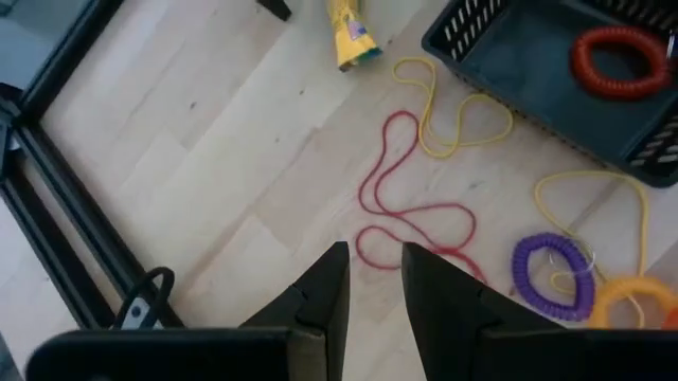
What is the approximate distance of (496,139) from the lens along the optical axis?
0.245 metres

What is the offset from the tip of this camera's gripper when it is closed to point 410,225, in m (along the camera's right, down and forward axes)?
(0.042, 0.005, 0.148)

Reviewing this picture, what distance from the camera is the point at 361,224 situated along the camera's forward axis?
0.887 ft

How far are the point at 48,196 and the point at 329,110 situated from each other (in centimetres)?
36.5

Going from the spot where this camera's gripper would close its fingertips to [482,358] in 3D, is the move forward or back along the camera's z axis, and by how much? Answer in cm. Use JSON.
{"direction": "back", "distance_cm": 5.2}

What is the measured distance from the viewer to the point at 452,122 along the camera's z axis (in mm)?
257

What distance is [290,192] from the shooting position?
0.969 feet

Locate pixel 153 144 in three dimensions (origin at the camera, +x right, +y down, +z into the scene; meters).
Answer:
(-0.197, -0.052, 0.357)

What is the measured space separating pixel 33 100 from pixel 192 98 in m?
0.234

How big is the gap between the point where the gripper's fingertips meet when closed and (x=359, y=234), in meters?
0.161

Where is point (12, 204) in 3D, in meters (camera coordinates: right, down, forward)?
(-0.380, 0.013, 0.392)

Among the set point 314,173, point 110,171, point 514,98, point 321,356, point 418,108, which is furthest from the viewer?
point 110,171

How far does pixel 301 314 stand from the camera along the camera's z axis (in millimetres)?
62

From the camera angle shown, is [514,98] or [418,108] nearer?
[514,98]

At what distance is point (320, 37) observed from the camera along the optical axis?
1.001 feet

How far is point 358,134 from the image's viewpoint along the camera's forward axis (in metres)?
0.281

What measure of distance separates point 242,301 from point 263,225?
2.67 inches

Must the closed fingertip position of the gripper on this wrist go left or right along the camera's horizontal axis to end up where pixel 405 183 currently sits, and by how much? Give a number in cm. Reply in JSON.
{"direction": "right", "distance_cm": 3.9}

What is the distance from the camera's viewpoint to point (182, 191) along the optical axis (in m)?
0.335

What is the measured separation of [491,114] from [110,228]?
1.243ft

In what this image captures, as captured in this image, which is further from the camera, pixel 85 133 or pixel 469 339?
pixel 85 133

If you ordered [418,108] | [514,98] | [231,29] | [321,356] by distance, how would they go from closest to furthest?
[321,356], [514,98], [418,108], [231,29]

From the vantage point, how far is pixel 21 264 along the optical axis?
383 mm

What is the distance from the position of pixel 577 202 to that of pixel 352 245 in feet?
0.518

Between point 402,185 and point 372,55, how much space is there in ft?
0.343

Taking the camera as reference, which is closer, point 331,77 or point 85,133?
point 331,77

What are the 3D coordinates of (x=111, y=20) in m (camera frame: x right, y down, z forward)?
(-0.274, -0.207, 0.404)
